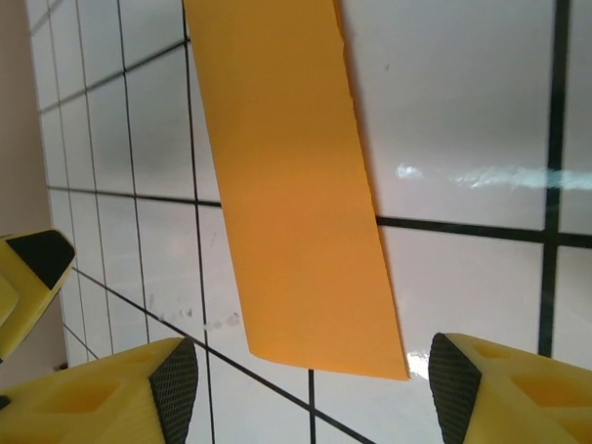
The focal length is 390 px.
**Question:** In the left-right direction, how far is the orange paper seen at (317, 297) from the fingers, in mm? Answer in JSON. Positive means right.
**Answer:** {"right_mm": 4}

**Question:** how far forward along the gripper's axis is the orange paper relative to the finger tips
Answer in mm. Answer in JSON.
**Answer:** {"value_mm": 78}

